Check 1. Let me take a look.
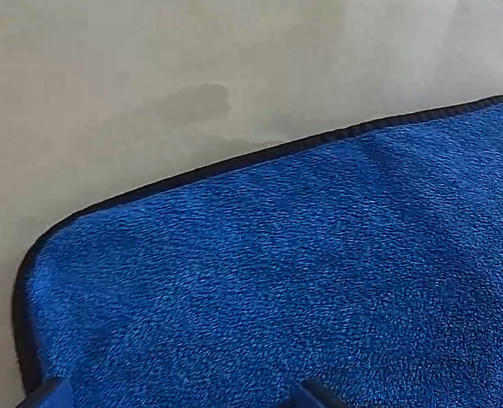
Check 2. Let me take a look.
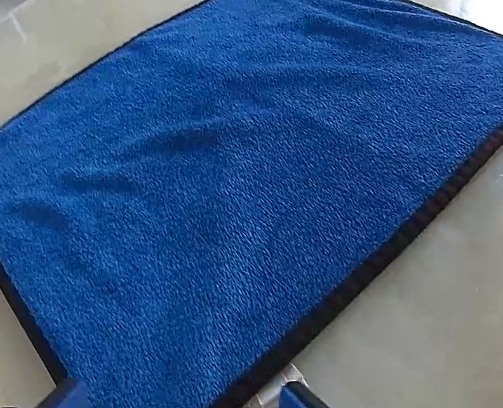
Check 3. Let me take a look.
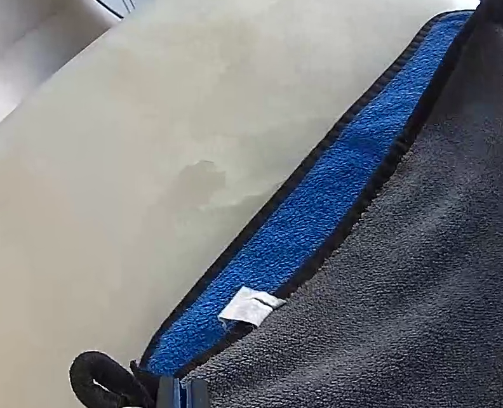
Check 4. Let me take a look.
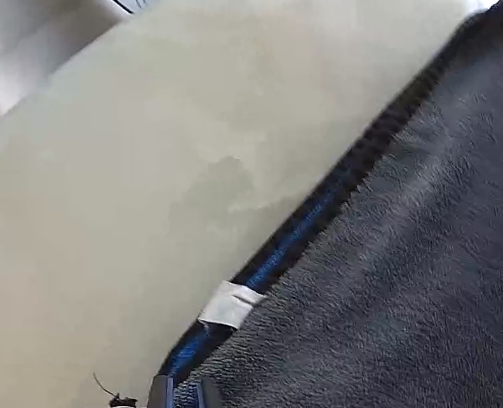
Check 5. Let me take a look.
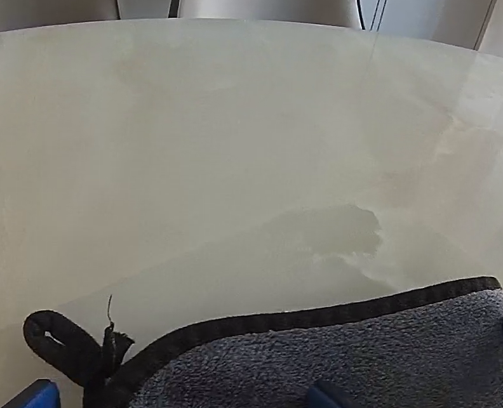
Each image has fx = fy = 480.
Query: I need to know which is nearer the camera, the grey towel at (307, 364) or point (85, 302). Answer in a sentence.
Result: The grey towel at (307, 364) is closest.
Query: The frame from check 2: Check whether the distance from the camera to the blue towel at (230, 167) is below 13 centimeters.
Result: No.
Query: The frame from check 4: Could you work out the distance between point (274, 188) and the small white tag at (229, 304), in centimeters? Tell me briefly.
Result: About 7.9 centimeters, straight-line.
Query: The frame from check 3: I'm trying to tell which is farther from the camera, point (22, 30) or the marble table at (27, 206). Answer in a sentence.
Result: I'd go with point (22, 30).
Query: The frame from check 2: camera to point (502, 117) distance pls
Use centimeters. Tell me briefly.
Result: 26.2 centimeters from the camera.
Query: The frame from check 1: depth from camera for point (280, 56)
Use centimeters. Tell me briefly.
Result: 29.6 centimeters from the camera.
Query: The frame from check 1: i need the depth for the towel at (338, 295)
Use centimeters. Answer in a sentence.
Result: It's about 18.8 centimeters away.
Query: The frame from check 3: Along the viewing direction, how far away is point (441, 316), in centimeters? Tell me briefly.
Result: 17.8 centimeters or so.
